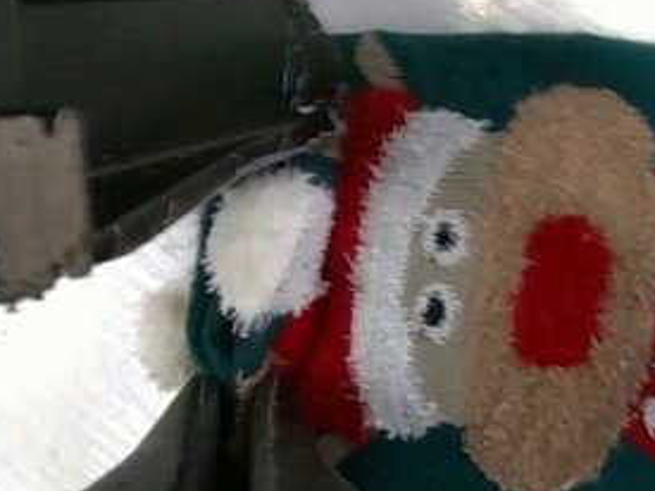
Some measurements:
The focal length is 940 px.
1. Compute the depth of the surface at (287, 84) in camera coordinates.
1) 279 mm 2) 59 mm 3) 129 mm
3)
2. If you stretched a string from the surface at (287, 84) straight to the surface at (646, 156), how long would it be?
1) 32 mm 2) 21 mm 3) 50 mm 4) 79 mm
3)
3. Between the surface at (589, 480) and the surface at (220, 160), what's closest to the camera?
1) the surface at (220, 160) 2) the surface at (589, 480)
1)
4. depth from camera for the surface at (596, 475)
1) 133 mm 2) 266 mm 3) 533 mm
1)
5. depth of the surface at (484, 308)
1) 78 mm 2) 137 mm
2)
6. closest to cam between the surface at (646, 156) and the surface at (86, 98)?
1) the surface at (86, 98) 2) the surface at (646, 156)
1)
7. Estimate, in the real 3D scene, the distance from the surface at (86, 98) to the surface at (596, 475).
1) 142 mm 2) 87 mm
2)
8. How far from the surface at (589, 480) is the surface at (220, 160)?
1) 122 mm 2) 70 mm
2)
